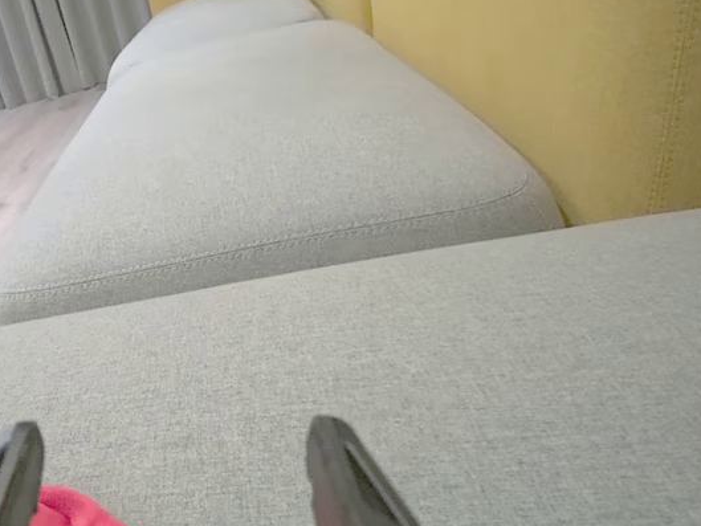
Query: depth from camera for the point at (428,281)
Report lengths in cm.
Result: 41 centimeters, roughly.
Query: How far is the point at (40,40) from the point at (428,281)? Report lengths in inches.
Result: It comes to 142 inches.
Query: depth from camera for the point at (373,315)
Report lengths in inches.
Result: I'd say 15 inches.
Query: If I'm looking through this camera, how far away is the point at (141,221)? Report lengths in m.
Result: The point at (141,221) sits about 0.63 meters away.
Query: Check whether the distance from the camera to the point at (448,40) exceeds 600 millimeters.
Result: yes
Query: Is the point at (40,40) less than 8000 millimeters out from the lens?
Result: yes
